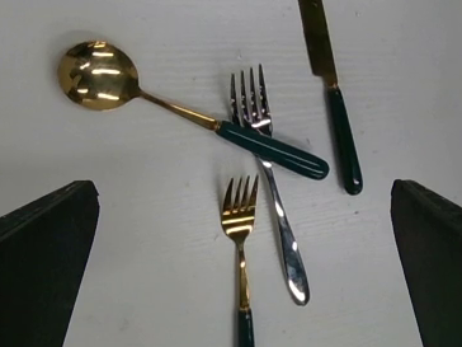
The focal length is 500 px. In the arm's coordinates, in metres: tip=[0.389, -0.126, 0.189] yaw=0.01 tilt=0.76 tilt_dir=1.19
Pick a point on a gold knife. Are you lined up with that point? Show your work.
Gold knife: at (316, 34)
Going straight down, the gripper lands at: (156, 112)
Error right in the picture ≈ 0.107 m
Error up in the picture ≈ 0.047 m
Picture right, in the arm's axes = (cos(yaw), sin(yaw)) = (cos(0.01), sin(0.01)) = (1.000, 0.010)
Picture up, in the arm's axes = (-sin(yaw), cos(yaw)) = (-0.010, 1.000)
Move = error right × picture right + error up × picture up = 0.107 × (1.000, 0.010) + 0.047 × (-0.010, 1.000) = (0.107, 0.048) m
Goal = tip + move = (0.389, -0.126) + (0.107, 0.048) = (0.496, -0.078) m
Distance to move = √(0.107² + 0.048²) = 0.117 m
Lined up (within 0.02 m)? 0.117 ≥ 0.02, so no
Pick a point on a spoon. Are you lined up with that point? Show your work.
Spoon: at (97, 73)
Going straight down, the gripper lands at: (156, 112)
Error right in the picture ≈ -0.035 m
Error up in the picture ≈ 0.026 m
Picture right, in the arm's axes = (cos(yaw), sin(yaw)) = (cos(0.01), sin(0.01)) = (1.000, 0.010)
Picture up, in the arm's axes = (-sin(yaw), cos(yaw)) = (-0.010, 1.000)
Move = error right × picture right + error up × picture up = -0.035 × (1.000, 0.010) + 0.026 × (-0.010, 1.000) = (-0.035, 0.026) m
Goal = tip + move = (0.389, -0.126) + (-0.035, 0.026) = (0.354, -0.100) m
Distance to move = √((-0.035)² + 0.026²) = 0.044 m
Lined up (within 0.02 m)? 0.044 ≥ 0.02, so no
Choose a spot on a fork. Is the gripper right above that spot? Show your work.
Fork: at (237, 215)
Going straight down, the gripper lands at: (156, 112)
Error right in the picture ≈ 0.052 m
Error up in the picture ≈ -0.075 m
Picture right, in the arm's axes = (cos(yaw), sin(yaw)) = (cos(0.01), sin(0.01)) = (1.000, 0.010)
Picture up, in the arm's axes = (-sin(yaw), cos(yaw)) = (-0.010, 1.000)
Move = error right × picture right + error up × picture up = 0.052 × (1.000, 0.010) + (-0.075) × (-0.010, 1.000) = (0.053, -0.074) m
Goal = tip + move = (0.389, -0.126) + (0.053, -0.074) = (0.442, -0.200) m
Distance to move = √(0.053² + (-0.074)²) = 0.091 m
Lined up (within 0.02 m)? 0.091 ≥ 0.02, so no
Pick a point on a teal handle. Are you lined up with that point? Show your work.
Teal handle: at (265, 148)
Going straight down, the gripper lands at: (156, 112)
Error right in the picture ≈ 0.068 m
Error up in the picture ≈ -0.026 m
Picture right, in the arm's axes = (cos(yaw), sin(yaw)) = (cos(0.01), sin(0.01)) = (1.000, 0.010)
Picture up, in the arm's axes = (-sin(yaw), cos(yaw)) = (-0.010, 1.000)
Move = error right × picture right + error up × picture up = 0.068 × (1.000, 0.010) + (-0.026) × (-0.010, 1.000) = (0.068, -0.025) m
Goal = tip + move = (0.389, -0.126) + (0.068, -0.025) = (0.457, -0.151) m
Distance to move = √(0.068² + (-0.025)²) = 0.072 m
Lined up (within 0.02 m)? 0.072 ≥ 0.02, so no
